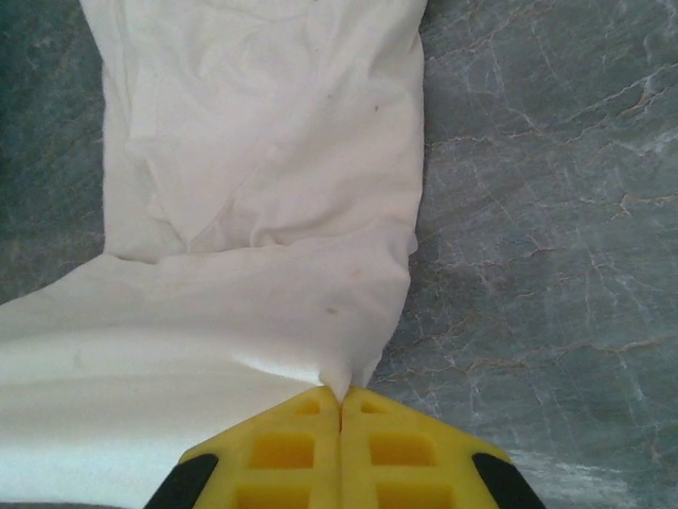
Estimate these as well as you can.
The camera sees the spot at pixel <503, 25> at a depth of 22.3 cm.
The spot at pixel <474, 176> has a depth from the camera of 22.9 cm.
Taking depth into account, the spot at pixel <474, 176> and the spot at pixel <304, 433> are 19.2 cm apart.
